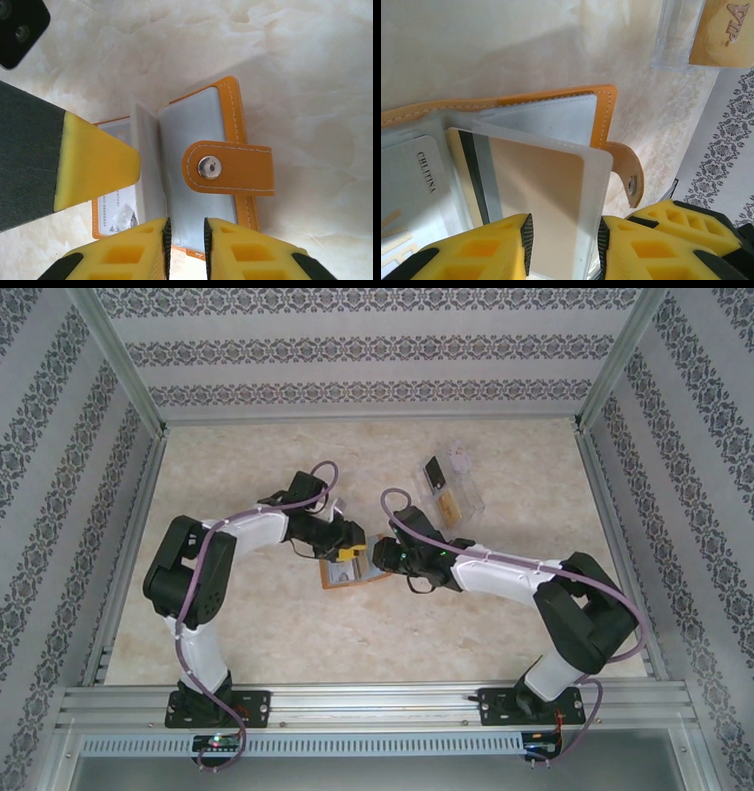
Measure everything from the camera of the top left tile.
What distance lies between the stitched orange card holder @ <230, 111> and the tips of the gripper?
Close to 6.0 cm.
